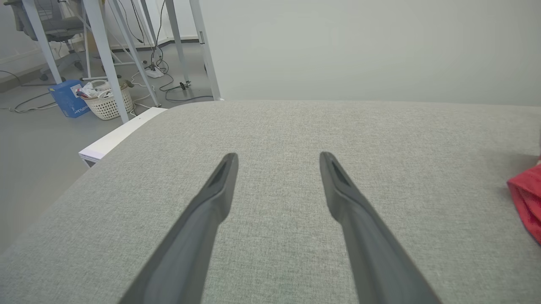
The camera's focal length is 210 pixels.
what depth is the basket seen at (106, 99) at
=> 109.7 centimetres from the camera.
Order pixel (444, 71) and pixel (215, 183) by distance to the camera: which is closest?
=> Pixel (215, 183) sits closer.
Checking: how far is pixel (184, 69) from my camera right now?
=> It's 148.4 centimetres away.
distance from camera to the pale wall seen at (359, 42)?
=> Maybe 51.9 centimetres.
